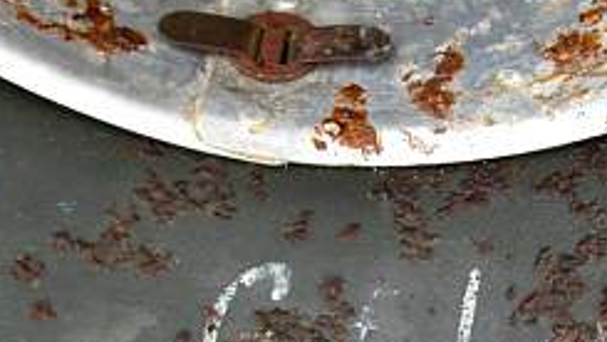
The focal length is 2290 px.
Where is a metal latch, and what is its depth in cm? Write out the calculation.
Position in the image: (276, 43)
Edges: (162, 33), (390, 50)
Apparent size = √((390 - 162)² + (50 - 33)²) = 229 px
Real size ≈ 4.1 cm
Distance from the camera = focal length · real size / apparent size = 2290 · 4.1 / 229 = 41.0 cm
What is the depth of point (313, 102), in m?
0.422
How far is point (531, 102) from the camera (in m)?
0.420
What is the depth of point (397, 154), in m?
0.424
